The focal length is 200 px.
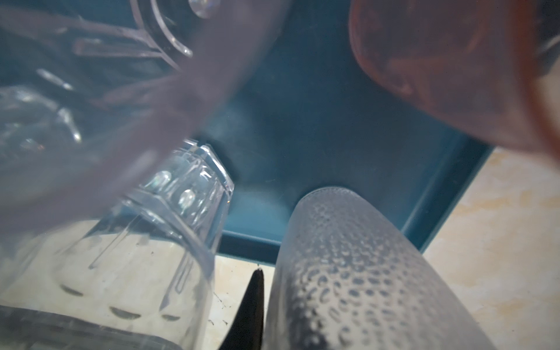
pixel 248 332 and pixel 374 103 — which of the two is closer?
pixel 248 332

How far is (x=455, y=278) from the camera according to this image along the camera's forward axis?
0.144 metres

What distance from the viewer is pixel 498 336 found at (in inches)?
6.47

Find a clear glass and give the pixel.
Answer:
[121, 121]

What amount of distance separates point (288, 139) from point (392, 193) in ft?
0.223

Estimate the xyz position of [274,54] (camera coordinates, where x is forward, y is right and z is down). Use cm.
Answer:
(9.1, 0.1, -4.8)

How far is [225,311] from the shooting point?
0.586 feet

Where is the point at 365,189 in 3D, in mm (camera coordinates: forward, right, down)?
(115, 55, 12)

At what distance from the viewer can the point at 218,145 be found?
111mm

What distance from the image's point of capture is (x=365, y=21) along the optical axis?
8.4 cm

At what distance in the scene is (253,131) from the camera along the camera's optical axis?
0.349 ft

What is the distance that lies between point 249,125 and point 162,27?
56 mm

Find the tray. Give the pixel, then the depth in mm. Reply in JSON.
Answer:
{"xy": [302, 121], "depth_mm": 102}

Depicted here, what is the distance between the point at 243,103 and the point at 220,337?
0.707 ft

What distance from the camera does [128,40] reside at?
0.298 ft

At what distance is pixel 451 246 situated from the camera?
5.21 inches

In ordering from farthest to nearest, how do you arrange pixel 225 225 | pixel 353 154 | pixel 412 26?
1. pixel 225 225
2. pixel 353 154
3. pixel 412 26

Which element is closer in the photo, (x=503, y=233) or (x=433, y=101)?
(x=433, y=101)
